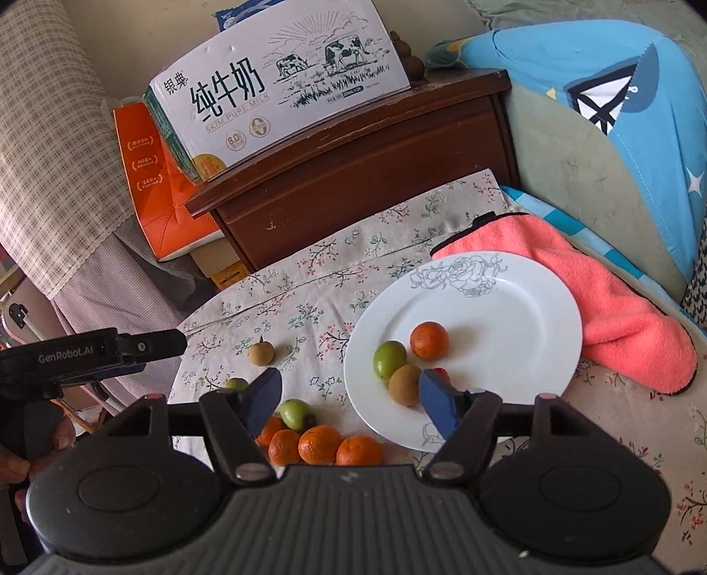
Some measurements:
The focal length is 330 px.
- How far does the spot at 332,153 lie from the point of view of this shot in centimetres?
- 40.4 cm
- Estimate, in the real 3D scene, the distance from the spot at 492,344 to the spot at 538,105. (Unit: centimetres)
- 30.2 cm
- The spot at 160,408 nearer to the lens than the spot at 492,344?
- Yes
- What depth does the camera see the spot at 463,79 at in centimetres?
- 34.5 cm
